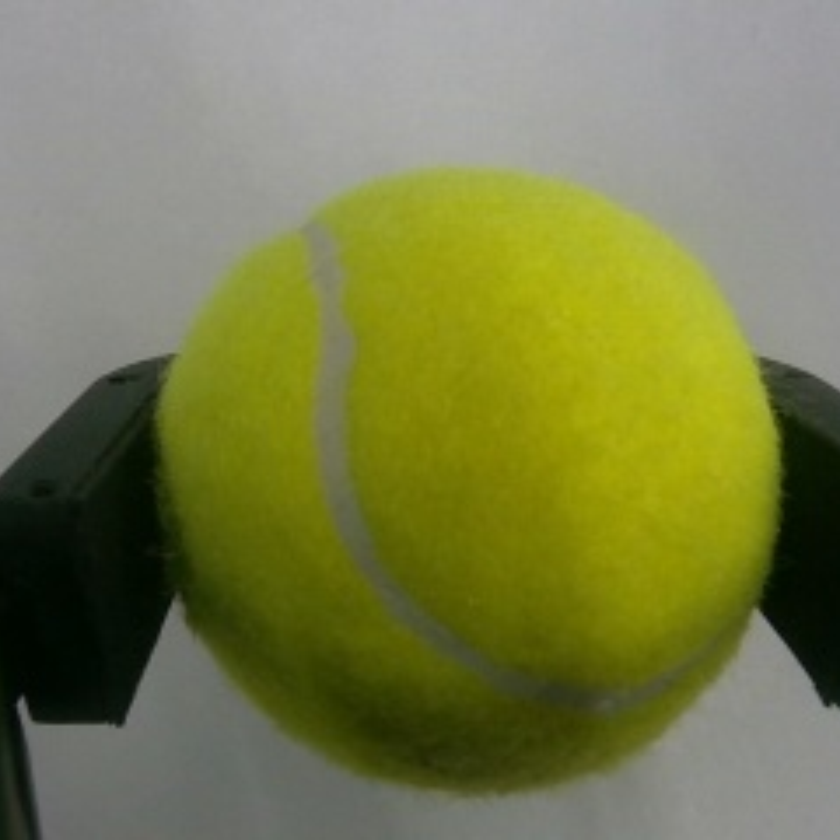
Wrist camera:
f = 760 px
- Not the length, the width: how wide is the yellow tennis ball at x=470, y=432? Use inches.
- 2.5 in
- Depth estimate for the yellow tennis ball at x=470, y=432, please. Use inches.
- 2.7 in
